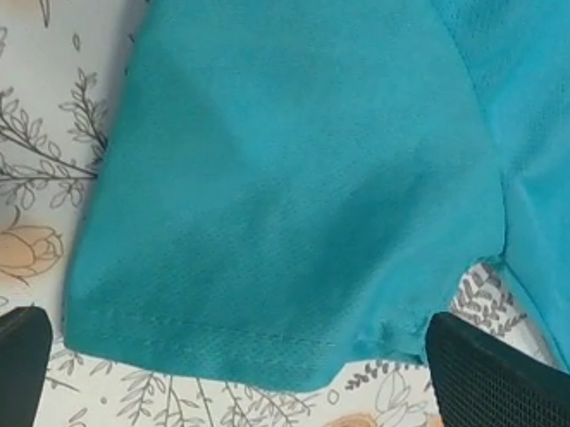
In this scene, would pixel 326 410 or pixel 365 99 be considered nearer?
pixel 365 99

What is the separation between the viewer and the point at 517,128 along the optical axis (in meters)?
0.213

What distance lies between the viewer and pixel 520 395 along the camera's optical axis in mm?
100

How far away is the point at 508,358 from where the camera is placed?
0.113 m

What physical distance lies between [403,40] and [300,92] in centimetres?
2.9

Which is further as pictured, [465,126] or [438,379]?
[465,126]

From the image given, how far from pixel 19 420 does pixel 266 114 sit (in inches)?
3.54

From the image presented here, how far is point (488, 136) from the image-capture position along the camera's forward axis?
0.660ft

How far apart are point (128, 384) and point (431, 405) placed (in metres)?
0.150

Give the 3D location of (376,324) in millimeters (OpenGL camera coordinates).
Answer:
(30, -36, -222)

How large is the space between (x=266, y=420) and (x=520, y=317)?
12.0cm

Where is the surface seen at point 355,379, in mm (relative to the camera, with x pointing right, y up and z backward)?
(27, -65, -263)

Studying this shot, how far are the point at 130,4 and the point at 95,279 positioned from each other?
72mm

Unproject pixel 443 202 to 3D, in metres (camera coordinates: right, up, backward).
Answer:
(0.045, 0.003, -0.199)

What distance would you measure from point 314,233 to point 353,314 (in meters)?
0.027

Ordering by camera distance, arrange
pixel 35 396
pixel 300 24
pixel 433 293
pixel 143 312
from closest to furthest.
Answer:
pixel 35 396, pixel 300 24, pixel 143 312, pixel 433 293

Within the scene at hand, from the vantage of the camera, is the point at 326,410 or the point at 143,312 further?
the point at 326,410

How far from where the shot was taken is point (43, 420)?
201mm

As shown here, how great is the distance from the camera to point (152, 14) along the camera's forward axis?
5.82 inches

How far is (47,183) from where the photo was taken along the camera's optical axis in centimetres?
16.1

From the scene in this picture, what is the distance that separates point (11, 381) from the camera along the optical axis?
0.123 m

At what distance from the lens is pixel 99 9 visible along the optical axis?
0.145m

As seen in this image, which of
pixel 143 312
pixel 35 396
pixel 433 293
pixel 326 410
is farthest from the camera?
pixel 326 410
